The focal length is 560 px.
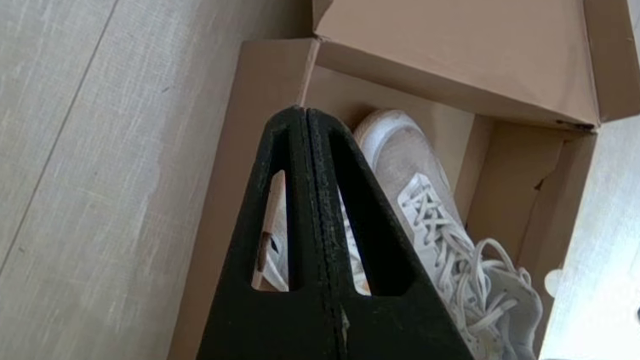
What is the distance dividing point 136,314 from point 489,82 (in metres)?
0.363

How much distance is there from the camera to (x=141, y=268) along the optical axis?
18.54 inches

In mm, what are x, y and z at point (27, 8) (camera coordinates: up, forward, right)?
(127, 382, -217)

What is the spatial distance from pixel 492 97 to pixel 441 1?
0.099 metres

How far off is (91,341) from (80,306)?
0.034 meters

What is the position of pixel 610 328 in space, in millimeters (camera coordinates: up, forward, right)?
(-213, 866, 416)

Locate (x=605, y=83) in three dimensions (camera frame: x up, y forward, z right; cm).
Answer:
(9.3, 55.9, 27.0)

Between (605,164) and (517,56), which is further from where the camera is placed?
(605,164)

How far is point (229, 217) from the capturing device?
0.437 m

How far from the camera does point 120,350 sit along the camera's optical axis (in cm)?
47.6

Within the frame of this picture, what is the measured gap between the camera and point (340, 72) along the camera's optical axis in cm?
51.2

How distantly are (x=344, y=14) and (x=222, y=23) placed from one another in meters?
0.123

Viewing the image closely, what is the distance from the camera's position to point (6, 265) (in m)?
0.412

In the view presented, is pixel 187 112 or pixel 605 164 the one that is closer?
pixel 187 112

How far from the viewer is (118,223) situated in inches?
17.83

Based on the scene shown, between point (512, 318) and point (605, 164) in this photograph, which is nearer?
point (512, 318)

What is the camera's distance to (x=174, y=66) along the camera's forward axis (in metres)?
0.450

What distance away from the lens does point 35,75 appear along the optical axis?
395 mm

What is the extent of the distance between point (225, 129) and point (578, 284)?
0.576m

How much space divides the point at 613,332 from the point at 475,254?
498mm

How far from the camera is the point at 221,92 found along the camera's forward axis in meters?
0.477
